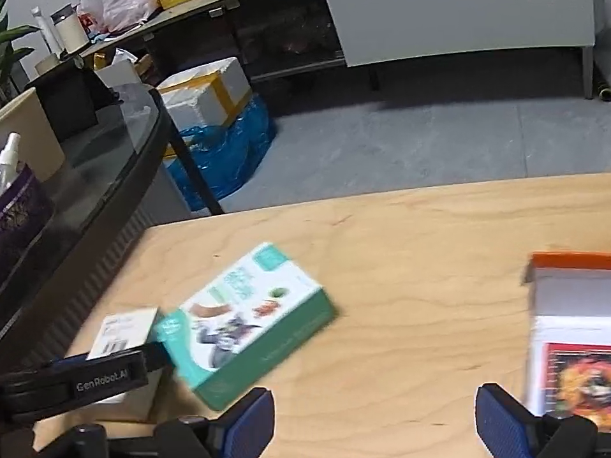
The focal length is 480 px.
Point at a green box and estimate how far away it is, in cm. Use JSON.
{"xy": [263, 307], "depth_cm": 27.9}
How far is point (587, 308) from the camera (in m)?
0.244
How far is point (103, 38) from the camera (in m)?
1.209
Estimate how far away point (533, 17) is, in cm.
89.2
